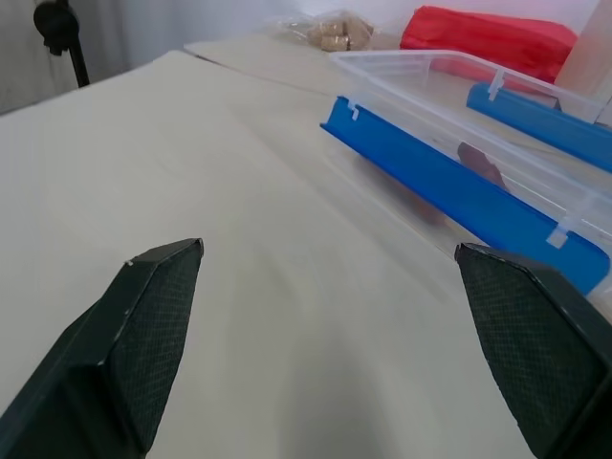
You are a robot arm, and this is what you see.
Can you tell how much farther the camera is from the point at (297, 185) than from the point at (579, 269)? 94 millimeters
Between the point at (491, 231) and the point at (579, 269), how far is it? 36 millimeters
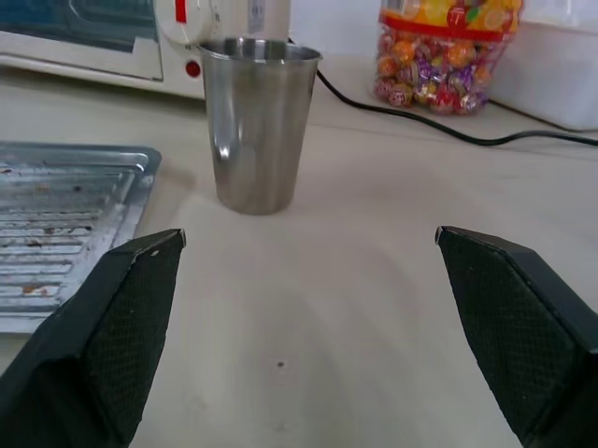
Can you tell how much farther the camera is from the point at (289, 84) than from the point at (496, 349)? 106 millimeters
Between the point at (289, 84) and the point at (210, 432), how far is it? 151 millimeters
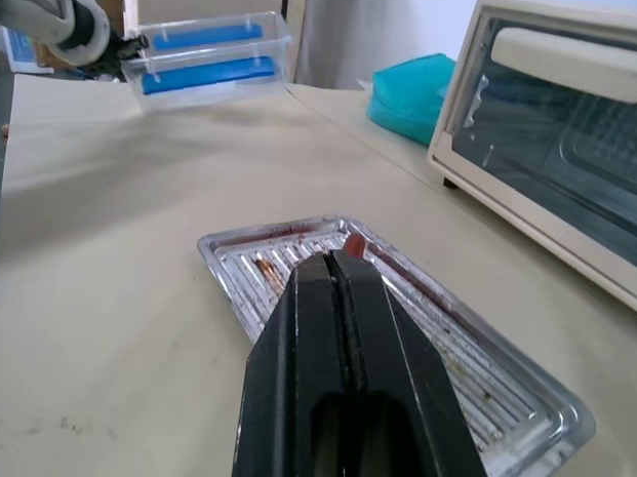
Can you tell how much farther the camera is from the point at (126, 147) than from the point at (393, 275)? 145 millimeters
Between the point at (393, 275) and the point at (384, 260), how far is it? 19 millimeters
